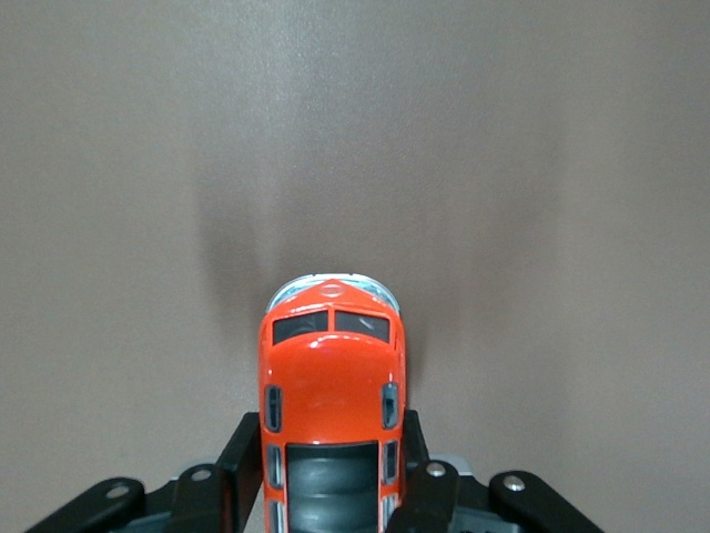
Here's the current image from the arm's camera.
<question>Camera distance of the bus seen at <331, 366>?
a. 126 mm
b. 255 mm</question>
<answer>a.</answer>
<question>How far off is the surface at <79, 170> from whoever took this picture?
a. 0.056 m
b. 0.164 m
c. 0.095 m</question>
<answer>b.</answer>
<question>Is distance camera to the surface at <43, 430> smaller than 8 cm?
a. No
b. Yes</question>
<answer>a.</answer>
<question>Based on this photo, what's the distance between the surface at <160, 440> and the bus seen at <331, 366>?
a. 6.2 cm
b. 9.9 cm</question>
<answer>b.</answer>
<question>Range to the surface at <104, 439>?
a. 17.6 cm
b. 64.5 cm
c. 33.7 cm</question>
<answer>a.</answer>
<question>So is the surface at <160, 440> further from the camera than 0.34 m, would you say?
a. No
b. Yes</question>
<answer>a.</answer>
